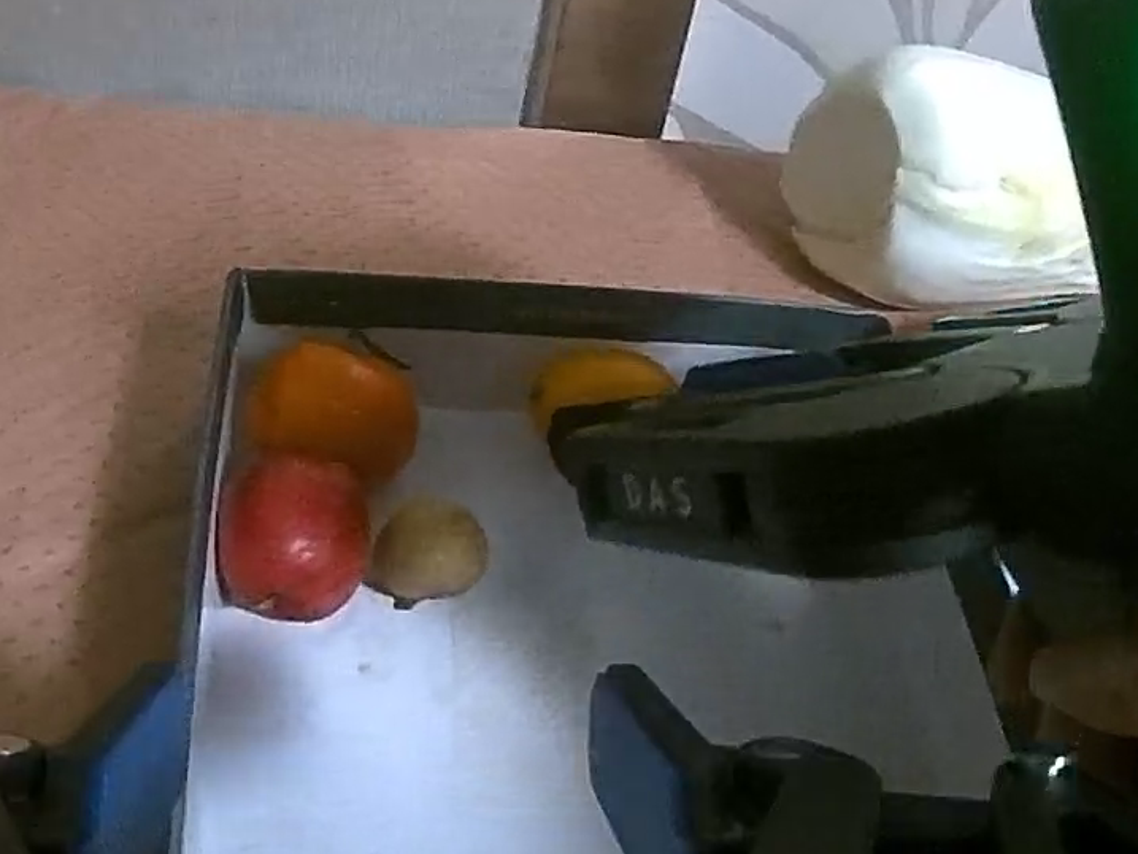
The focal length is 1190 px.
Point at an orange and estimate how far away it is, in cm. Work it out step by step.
Pixel: (335, 403)
Edges: (255, 382), (417, 433)
Size in pixels = sqrt((417 - 255)**2 + (433 - 382)**2) = 170 px
Actual size ~ 3.8 cm
Distance = focal length * actual size / size in pixels = 1190 * 3.8 / 170 = 26.6 cm
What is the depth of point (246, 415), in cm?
26.8
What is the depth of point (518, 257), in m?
0.35
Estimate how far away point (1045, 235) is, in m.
0.33
